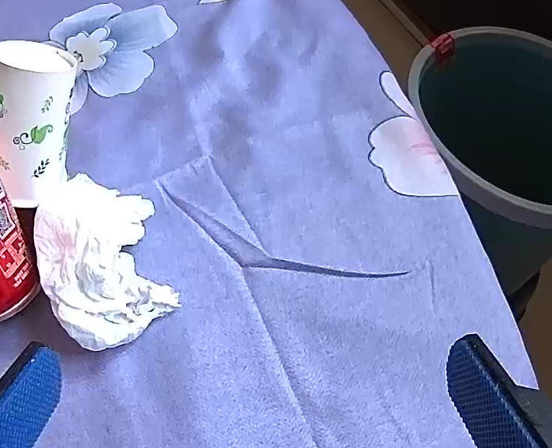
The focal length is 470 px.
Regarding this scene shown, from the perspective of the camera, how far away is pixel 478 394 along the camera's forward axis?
0.094 meters

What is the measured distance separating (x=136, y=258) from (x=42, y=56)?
126 millimetres

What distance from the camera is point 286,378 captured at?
220 mm

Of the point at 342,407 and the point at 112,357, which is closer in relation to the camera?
the point at 342,407

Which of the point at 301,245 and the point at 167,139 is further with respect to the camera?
the point at 167,139

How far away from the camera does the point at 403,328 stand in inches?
8.90

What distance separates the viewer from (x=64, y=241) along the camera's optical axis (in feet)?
0.720

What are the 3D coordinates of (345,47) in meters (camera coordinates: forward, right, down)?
(0.340, 0.054, -0.135)

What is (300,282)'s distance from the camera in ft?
0.802

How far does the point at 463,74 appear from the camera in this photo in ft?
1.510

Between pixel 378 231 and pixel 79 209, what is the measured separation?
16.0 cm

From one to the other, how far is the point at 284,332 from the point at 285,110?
151mm

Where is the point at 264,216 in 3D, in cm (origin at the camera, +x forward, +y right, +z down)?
(26.6, -0.6, -0.4)

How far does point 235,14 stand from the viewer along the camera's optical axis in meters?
0.368

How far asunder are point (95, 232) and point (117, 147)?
107 mm

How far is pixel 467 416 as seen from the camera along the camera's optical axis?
0.099m

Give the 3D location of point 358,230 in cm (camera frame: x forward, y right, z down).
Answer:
(25.7, 4.6, 0.4)

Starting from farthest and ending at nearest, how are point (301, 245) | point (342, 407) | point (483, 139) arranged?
point (483, 139) > point (301, 245) > point (342, 407)

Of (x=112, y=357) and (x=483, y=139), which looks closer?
(x=112, y=357)

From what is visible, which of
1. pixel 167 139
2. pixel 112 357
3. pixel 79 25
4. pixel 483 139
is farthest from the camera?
pixel 483 139

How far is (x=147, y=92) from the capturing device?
1.100 feet

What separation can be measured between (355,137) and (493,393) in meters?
0.224

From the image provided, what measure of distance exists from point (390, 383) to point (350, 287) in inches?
2.13
